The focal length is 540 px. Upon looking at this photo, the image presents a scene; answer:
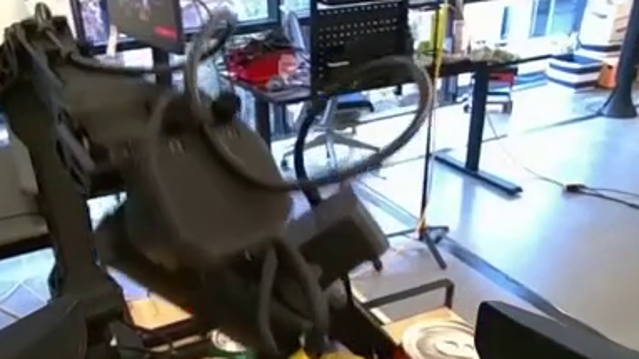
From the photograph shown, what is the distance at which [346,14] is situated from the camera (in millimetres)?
2278

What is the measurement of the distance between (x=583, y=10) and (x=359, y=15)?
3140 millimetres

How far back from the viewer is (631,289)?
92.19 inches

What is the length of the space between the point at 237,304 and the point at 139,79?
16.4 centimetres

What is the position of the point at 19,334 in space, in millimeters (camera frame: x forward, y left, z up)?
(77, 47, -24)

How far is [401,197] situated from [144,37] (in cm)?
219.5

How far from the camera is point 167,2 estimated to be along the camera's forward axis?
1010 mm

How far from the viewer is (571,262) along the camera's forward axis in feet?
8.369

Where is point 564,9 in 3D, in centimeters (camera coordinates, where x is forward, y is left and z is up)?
(464.3, -188.7, 131.6)

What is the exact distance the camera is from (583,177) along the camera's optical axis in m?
3.359

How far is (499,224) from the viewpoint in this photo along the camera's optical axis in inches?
114.02

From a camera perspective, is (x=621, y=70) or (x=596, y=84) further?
(x=596, y=84)

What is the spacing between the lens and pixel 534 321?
3.80 inches

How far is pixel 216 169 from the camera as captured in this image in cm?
22.5

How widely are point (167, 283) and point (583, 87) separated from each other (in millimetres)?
5264

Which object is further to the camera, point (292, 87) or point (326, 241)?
point (292, 87)

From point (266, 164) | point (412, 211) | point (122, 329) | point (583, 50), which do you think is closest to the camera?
point (266, 164)

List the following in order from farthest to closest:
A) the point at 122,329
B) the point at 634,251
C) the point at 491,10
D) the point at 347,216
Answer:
1. the point at 491,10
2. the point at 634,251
3. the point at 122,329
4. the point at 347,216

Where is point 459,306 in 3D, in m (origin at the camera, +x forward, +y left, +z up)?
(2.264, -0.563, -0.520)

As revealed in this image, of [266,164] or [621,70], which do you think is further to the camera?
[621,70]

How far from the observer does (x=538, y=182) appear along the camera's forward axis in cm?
334.7

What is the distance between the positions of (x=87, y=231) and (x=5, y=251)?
473 mm

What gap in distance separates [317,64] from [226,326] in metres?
2.096
